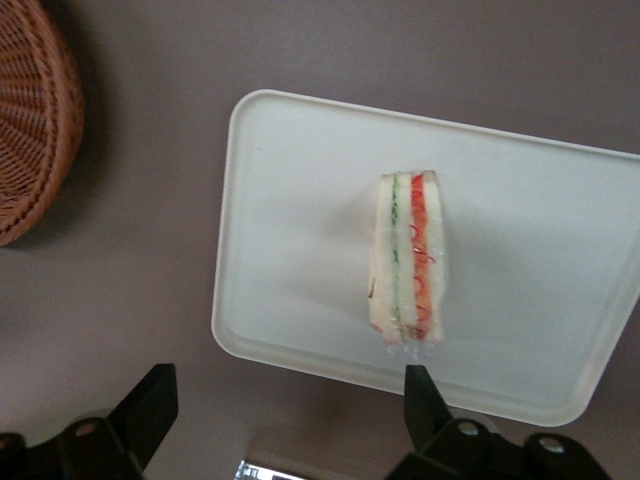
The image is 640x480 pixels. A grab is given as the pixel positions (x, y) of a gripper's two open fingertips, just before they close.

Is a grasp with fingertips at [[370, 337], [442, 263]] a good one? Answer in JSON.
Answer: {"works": false, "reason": "slips"}

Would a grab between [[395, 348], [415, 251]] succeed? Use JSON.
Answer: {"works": false, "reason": "slips"}

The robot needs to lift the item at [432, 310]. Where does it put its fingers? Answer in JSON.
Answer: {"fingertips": [[356, 283], [459, 294]]}

